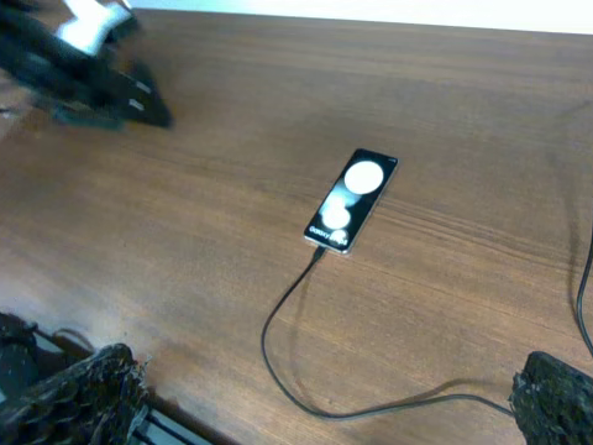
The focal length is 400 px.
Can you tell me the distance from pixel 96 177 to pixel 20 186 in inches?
7.02

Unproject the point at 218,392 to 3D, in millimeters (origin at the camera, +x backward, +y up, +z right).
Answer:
(-485, -202, -92)

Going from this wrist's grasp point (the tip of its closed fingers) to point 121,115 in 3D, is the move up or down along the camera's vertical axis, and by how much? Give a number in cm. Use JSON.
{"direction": "up", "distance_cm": 14.4}

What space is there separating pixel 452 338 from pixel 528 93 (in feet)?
1.286

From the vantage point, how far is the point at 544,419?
0.266 ft

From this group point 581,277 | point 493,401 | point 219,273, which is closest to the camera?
point 493,401

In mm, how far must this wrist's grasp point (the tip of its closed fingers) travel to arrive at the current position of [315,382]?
389

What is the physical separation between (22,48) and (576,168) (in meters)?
0.617

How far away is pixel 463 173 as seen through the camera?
1.751 feet

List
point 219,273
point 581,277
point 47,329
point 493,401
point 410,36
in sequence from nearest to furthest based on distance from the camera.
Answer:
1. point 493,401
2. point 581,277
3. point 219,273
4. point 47,329
5. point 410,36

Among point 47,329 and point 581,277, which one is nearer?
point 581,277

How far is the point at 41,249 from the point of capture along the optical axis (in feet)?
2.309

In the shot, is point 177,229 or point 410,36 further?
point 410,36

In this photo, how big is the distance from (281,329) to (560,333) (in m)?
0.314

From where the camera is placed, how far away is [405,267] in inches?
19.29

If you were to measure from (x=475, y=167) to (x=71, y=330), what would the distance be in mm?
614

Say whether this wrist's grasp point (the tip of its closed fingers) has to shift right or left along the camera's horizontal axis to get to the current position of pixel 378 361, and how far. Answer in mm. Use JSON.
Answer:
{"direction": "right", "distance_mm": 85}

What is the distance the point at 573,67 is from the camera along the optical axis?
57.0 cm

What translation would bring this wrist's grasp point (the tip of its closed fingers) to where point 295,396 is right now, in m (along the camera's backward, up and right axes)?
(-0.360, -0.161, -0.008)

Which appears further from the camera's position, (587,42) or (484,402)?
(587,42)

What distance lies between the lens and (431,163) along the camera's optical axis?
1.831 ft

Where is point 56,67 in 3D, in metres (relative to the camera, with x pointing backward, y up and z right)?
(-0.387, 0.143, -0.220)

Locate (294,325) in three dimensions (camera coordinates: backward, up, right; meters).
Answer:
(-0.497, -0.127, -0.001)

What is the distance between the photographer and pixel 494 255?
463 millimetres

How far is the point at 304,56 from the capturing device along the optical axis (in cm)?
77.3

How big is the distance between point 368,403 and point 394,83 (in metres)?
0.500

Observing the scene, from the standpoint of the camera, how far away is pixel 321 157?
2.053 feet
